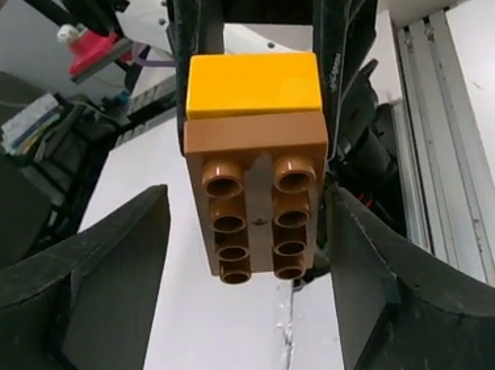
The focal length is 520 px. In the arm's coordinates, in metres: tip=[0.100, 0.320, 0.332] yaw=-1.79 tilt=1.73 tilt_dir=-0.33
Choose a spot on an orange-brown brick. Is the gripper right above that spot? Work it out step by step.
Orange-brown brick: at (255, 201)
Going straight down, the gripper lands: below the image
Error right in the image ~ 0.011 m
Error up in the image ~ -0.017 m (as if seen from straight overhead; perspective puts the point's pixel above the landing spot)
Image right, in the arm's axes = (cos(yaw), sin(yaw)) = (cos(-1.79), sin(-1.79)) = (-0.217, -0.976)
Image up, in the arm's axes = (-sin(yaw), cos(yaw)) = (0.976, -0.217)
Move = error right * image right + error up * image up = 0.011 * (-0.217, -0.976) + (-0.017) * (0.976, -0.217) = (-0.019, -0.007) m
Target = tip + move = (0.100, 0.320) + (-0.019, -0.007) = (0.081, 0.313) m
Distance to move = sqrt((-0.019)**2 + (-0.007)**2) = 0.02025 m
Lined up (within 0.02 m)? 0.02025 >= 0.02, so no
